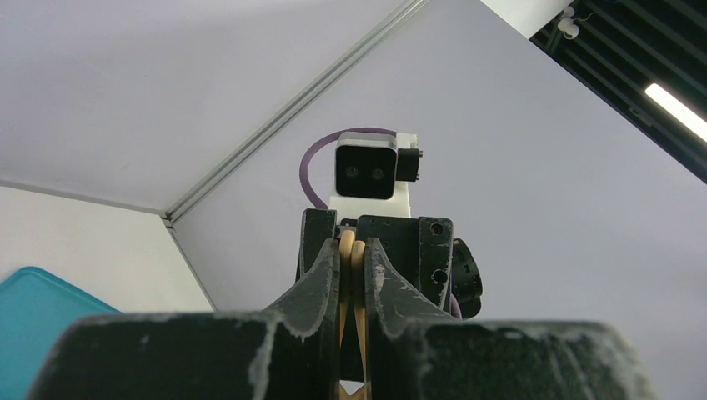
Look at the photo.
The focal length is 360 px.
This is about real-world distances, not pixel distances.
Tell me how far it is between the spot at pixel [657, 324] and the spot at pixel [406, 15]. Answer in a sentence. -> distance from the spot at pixel [657, 324] to the spot at pixel [406, 15] is roughly 82.8 cm
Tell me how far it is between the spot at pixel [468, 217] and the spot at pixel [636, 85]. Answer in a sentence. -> distance from the spot at pixel [468, 217] to the spot at pixel [636, 85] is roughly 229.7 cm
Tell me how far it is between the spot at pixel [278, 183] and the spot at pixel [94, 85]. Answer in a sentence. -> distance from the spot at pixel [278, 183] to the spot at pixel [94, 85] is roughly 41.9 cm
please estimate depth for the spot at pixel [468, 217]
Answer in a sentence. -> The camera's distance to the spot at pixel [468, 217] comes out to 76.0 cm.
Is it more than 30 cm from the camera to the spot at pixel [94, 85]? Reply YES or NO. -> YES
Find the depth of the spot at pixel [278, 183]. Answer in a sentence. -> The distance from the camera to the spot at pixel [278, 183] is 89.0 cm.
